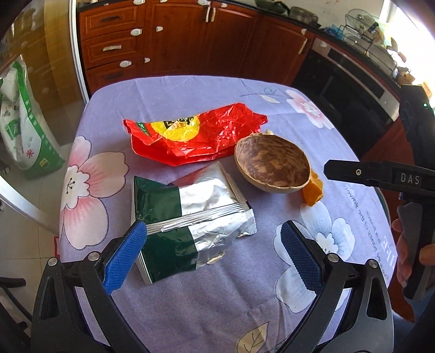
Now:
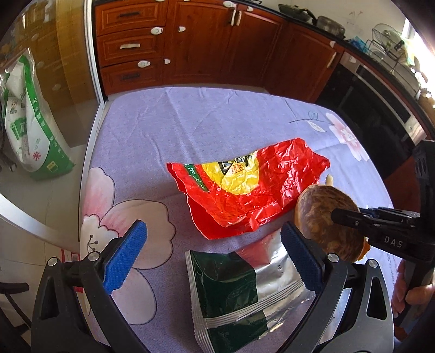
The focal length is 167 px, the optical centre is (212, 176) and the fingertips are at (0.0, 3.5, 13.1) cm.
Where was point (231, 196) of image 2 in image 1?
[170, 141]
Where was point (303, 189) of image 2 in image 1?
[239, 139]
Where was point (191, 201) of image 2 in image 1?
[134, 137]
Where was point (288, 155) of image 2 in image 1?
[227, 116]
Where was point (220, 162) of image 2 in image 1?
[165, 121]
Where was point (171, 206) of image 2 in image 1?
[128, 154]
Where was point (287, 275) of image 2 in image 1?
[214, 199]
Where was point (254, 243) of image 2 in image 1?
[187, 175]
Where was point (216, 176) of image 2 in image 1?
[160, 129]
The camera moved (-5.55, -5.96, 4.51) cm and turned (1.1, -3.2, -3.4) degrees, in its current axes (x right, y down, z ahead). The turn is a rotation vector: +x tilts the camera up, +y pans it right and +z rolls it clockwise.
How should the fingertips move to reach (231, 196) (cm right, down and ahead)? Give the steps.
In image 1: (170, 141)
Lens distortion: small
Corrected for the turn = (170, 141) rotated by (-1.1, 3.2, 3.4) degrees = (182, 143)
Shift in y = 143 - 196 = -53 px
Pixels from centre = 143 - 176 = -33 px
Depth = (focal length * move down - pixels from centre * move ahead) / shift = (167 * (-5.96) - (-33) * 4.51) / (-53) = (-995.32 - (-148.83)) / (-53) = -846.49 / (-53) = 16.0 cm
Right of the camera = (x - centre x) * depth / focal length = (231 - 212) * 16.0 / 167 = 1.8 cm
Down from the camera = (y - centre y) * depth / focal length = (196 - 176) * 16.0 / 167 = 1.9 cm
From the fingertips = (right, down, depth) - fingertips = (1.8, 1.9, 16.0) - (0.0, 3.5, 13.1) = (1.8, -1.6, 2.9) cm
Would the fingertips close on that exact spot? no
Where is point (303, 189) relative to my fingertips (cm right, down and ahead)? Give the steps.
In image 1: (239, 139)
Lens distortion: too large to triangulate
Estimated depth: about 17.9 cm
Right of the camera: about 10.9 cm
Down from the camera: about 1.6 cm
From the fingertips = (right, down, depth) - fingertips = (10.9, 1.6, 17.9) - (0.0, 3.5, 13.1) = (10.9, -1.9, 4.8) cm
Would the fingertips close on that exact spot? no
